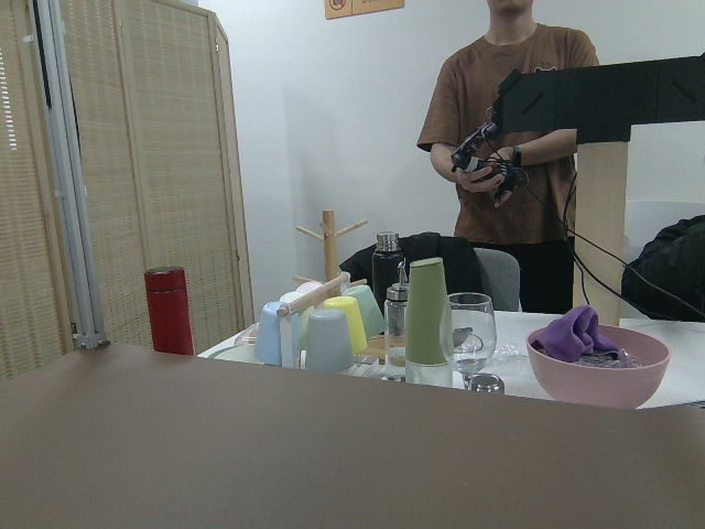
Quick sanity check: the person located at (522,155) more than 3000 mm out from the camera? Answer yes or no. -> no
What distance is the point at (335,108) from the camera at? -> ~2612 mm
How far back from the lens is the point at (616,239)? -> ~1076 mm
depth from camera for the point at (386,260) -> ~1094 mm
camera to the point at (678,100) longer than camera to the point at (8,263)? Answer yes or no. -> no
Looking at this photo, would you say the point at (18,141) is nearer to the camera than the point at (101,407)? Answer yes or no. -> no
